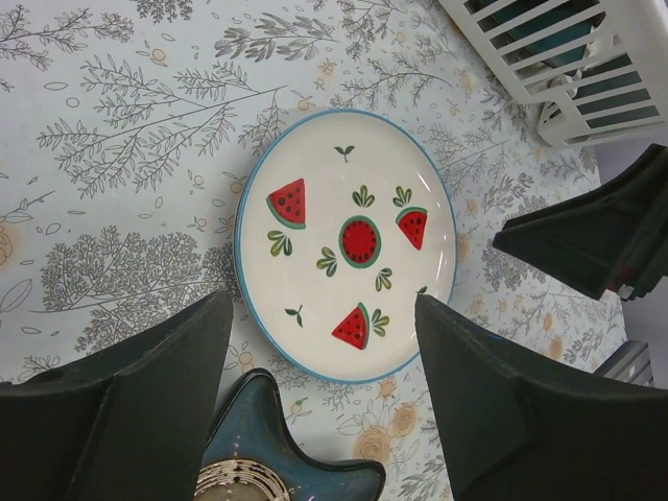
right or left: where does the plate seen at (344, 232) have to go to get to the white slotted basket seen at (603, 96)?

right

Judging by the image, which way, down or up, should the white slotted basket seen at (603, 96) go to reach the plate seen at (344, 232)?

down

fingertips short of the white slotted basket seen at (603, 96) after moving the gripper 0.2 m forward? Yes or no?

yes

